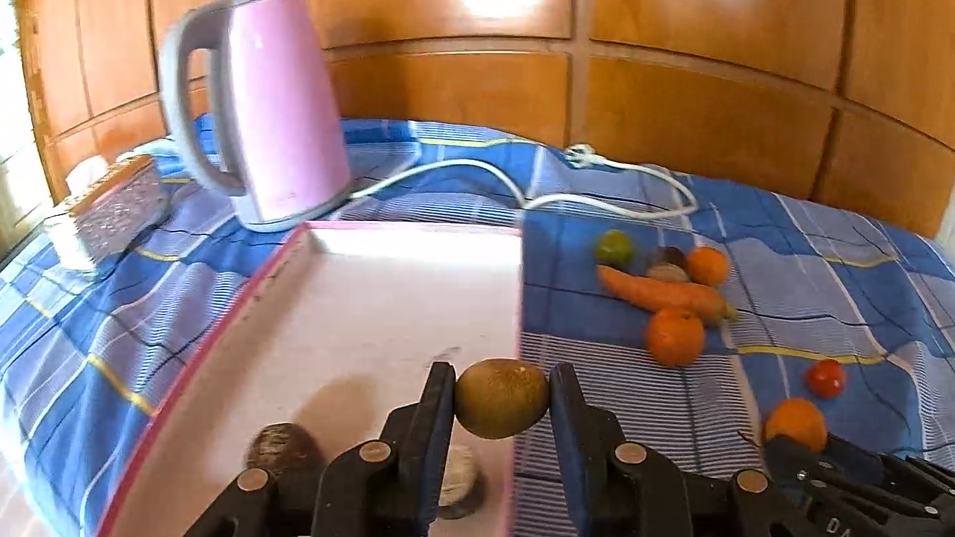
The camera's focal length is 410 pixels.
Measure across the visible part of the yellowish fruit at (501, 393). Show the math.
Real size: about 2.4 cm
Opposite edges: (501, 358), (501, 438)
Apparent size = 438 - 358 = 80 px
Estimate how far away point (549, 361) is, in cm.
25.1
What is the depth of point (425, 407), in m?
0.097
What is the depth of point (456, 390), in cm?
11.7
